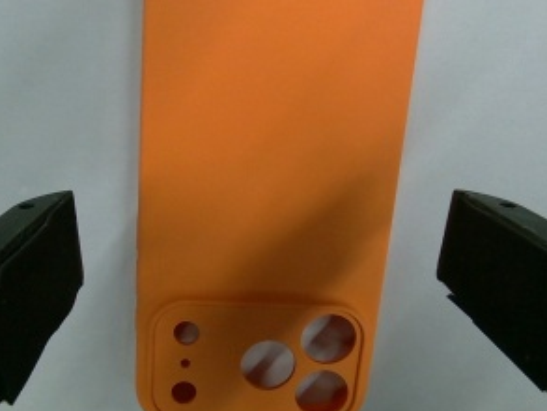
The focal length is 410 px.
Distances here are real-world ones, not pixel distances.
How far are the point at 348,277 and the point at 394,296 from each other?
0.086 feet

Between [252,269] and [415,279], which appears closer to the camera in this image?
[252,269]

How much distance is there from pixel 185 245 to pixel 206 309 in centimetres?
2.0

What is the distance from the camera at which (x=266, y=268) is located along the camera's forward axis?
4.78 inches

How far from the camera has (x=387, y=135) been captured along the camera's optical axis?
12.0 cm

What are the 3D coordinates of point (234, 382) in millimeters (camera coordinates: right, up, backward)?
(-12, -55, -126)

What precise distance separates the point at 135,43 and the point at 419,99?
0.09 m

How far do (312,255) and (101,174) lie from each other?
6.9 centimetres

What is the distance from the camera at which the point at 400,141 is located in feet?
0.40

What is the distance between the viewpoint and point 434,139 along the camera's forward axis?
13.4 centimetres

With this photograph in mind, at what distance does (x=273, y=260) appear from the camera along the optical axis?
0.399 feet

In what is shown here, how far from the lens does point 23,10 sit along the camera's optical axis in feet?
0.36

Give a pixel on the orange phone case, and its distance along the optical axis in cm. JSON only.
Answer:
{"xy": [273, 200], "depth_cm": 11.8}

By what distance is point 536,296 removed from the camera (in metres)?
0.07

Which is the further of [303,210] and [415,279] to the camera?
[415,279]

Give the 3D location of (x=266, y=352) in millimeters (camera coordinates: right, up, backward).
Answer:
(-3, -47, -129)

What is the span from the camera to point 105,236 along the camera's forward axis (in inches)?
4.88
